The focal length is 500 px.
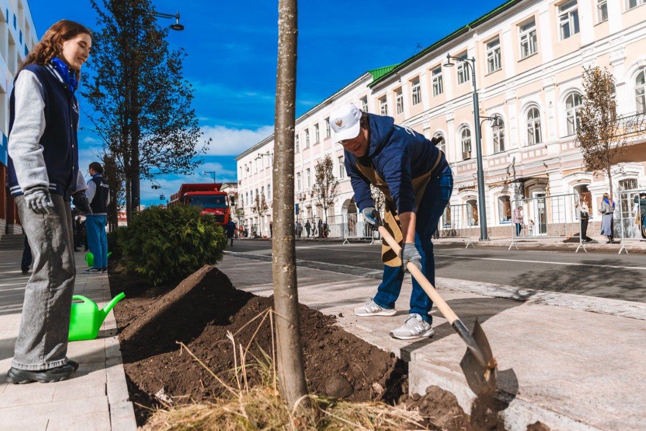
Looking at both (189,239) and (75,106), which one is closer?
(75,106)

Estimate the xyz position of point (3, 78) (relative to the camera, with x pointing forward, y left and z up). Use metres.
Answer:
(25.12, 15.90, 6.81)

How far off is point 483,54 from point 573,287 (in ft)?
74.8

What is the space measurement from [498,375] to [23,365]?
2.52 m

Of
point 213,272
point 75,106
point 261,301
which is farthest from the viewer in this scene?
point 213,272

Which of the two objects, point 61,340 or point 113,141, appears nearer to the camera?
point 61,340

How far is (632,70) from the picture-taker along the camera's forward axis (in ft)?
61.5

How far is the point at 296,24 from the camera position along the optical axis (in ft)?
7.34

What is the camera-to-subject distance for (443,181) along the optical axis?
12.4 feet

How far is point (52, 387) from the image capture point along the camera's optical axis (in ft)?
8.75

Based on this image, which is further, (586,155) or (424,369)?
(586,155)

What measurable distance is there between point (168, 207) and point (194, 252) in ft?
2.54

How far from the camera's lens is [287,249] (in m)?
2.15

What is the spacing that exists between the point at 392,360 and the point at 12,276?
8.53 meters

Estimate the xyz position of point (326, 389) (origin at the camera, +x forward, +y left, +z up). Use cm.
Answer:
(256, -2, -89)

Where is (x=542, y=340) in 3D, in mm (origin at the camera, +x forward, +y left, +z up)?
(3167, -1402, -796)

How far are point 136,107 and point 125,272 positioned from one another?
857cm

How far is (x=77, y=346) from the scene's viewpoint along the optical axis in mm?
3475

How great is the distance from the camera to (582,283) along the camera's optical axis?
679 centimetres

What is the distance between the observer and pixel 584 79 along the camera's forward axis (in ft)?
60.0

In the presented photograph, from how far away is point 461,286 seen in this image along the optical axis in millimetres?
6304

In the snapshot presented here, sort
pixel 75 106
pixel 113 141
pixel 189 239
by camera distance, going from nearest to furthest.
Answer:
pixel 75 106, pixel 189 239, pixel 113 141

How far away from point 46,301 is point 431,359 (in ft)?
7.02
